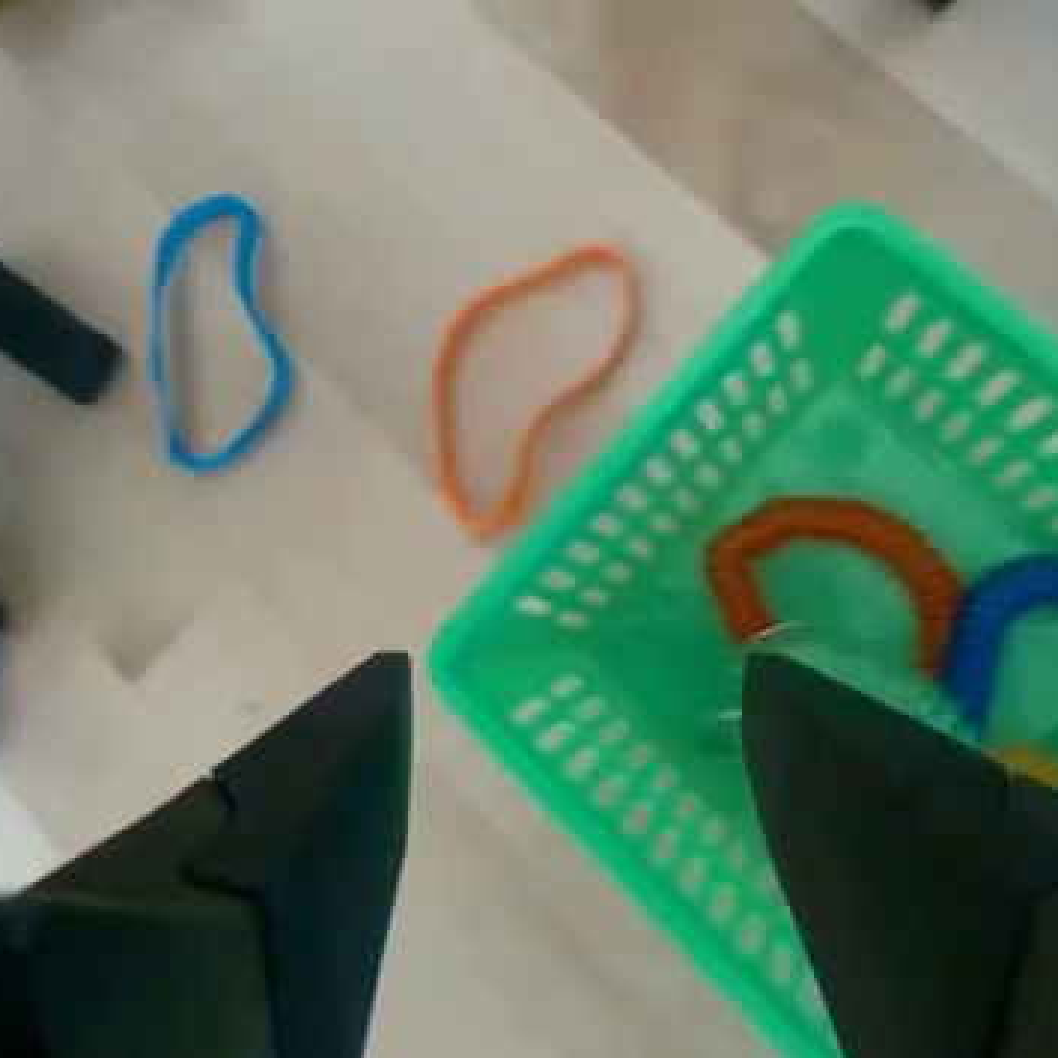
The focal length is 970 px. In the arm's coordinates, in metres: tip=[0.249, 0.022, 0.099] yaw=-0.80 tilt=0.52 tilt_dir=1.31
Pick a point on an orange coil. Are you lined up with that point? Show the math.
Orange coil: at (832, 573)
Where the gripper would land: (691, 656)
Gap right in the image ~ 0.030 m
Gap up in the image ~ 0.018 m
Image right, in the arm's axes = (cos(yaw), sin(yaw)) = (cos(-0.80), sin(-0.80)) = (0.697, -0.717)
Image up, in the arm's axes = (-sin(yaw), cos(yaw)) = (0.717, 0.697)
Move = gap right * image right + gap up * image up = 0.030 * (0.697, -0.717) + 0.018 * (0.717, 0.697) = (0.034, -0.009) m
Target = tip + move = (0.249, 0.022) + (0.034, -0.009) = (0.283, 0.013) m
Length of the move = sqrt(0.034**2 + (-0.009)**2) = 0.035 m
Lined up (within 0.02 m)? 0.035 >= 0.02, so no
